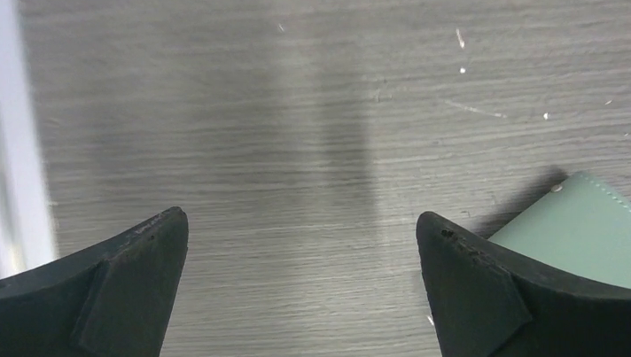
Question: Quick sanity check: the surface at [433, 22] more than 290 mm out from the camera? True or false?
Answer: false

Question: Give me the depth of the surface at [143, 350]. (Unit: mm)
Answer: ~108 mm

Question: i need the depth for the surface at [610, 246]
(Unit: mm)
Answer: ~231 mm

